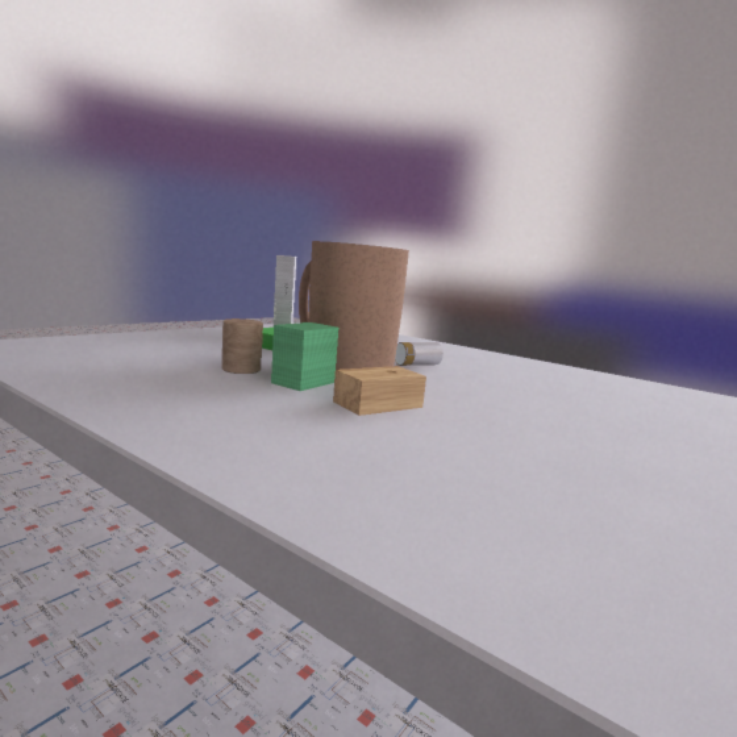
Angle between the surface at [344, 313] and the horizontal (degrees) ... 88°
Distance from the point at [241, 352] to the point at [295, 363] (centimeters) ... 6.4cm
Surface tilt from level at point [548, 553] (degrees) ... 0°
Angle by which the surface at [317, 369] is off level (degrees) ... 90°
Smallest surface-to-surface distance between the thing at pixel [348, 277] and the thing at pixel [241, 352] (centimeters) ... 4.4cm
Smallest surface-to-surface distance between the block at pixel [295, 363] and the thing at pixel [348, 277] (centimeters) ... 0.8cm
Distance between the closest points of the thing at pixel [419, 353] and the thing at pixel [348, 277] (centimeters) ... 2.6cm
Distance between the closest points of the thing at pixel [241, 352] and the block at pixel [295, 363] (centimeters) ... 3.3cm
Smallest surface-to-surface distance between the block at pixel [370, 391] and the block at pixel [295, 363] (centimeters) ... 3.6cm
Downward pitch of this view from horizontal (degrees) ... 12°
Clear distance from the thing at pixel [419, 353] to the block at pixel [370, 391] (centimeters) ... 12.1cm
